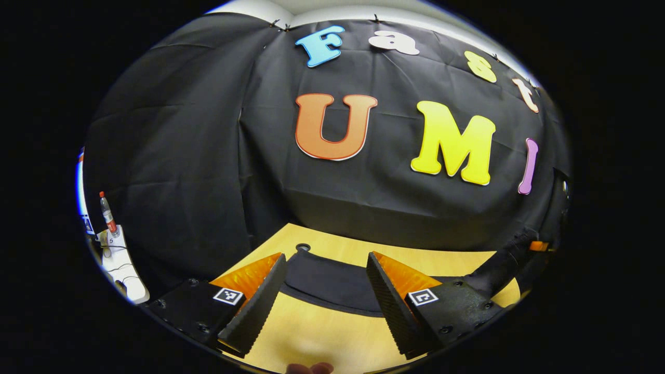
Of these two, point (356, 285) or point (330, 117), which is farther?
point (330, 117)

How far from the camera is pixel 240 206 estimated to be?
0.724 m

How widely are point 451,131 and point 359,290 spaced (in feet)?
2.164

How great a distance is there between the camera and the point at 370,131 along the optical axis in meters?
0.535

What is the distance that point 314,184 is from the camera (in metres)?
0.628

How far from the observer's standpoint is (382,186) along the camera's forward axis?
560 mm

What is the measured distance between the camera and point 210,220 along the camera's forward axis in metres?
0.592

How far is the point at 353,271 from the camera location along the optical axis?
0.481 meters

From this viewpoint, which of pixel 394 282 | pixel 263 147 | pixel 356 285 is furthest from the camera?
pixel 263 147

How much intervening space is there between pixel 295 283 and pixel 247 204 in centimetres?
49.6

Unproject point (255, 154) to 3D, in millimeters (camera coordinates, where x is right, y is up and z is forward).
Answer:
(-329, 176, 650)

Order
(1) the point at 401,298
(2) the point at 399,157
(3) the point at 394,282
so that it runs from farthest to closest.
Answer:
(2) the point at 399,157
(3) the point at 394,282
(1) the point at 401,298

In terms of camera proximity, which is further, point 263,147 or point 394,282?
point 263,147

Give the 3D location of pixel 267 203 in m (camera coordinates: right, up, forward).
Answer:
(-0.304, -0.072, 0.735)

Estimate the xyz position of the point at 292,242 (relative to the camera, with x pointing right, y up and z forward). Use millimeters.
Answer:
(-160, -245, 633)

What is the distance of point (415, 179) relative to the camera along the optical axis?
0.518 m

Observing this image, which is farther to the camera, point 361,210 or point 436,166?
point 361,210

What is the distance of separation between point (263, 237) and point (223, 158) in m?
0.495

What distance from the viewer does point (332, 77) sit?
53.0 cm

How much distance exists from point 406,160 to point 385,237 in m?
0.341

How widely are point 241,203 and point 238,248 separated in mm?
290

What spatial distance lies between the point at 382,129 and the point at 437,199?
1.099ft

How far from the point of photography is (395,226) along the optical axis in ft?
1.897
